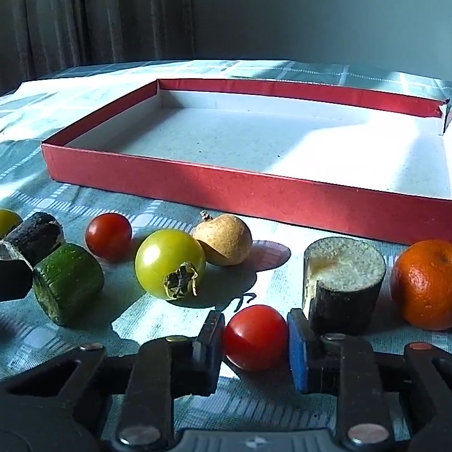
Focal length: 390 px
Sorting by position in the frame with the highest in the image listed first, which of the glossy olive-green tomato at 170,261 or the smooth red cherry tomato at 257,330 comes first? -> the glossy olive-green tomato
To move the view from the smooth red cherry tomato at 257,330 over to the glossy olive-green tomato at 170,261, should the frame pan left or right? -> left
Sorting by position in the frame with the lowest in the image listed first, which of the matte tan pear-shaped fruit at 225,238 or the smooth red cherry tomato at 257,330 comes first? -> the smooth red cherry tomato
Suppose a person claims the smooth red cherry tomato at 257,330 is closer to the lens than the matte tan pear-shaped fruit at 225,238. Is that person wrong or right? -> right
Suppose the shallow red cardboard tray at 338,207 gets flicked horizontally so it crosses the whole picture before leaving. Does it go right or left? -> left
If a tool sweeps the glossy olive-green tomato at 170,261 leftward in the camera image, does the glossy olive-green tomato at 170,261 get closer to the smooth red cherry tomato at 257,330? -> no
